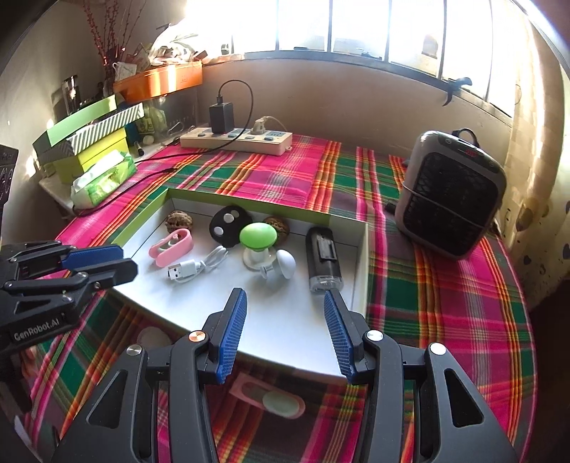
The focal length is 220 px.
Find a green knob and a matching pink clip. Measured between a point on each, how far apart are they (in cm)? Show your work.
Green knob: pixel (258, 235), depth ≈ 19.3 cm
Matching pink clip: pixel (169, 249), depth ≈ 19.7 cm
Gap in the image plane ≈ 9.2 cm
Depth gap = 19.7 − 19.3 = 0.4 cm
Distance = √(gap in the image plane² + depth gap²) = √(9.2² + 0.4²) = 9.2 cm
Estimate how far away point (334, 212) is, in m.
0.271
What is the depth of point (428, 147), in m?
0.169
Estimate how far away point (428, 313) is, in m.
0.168
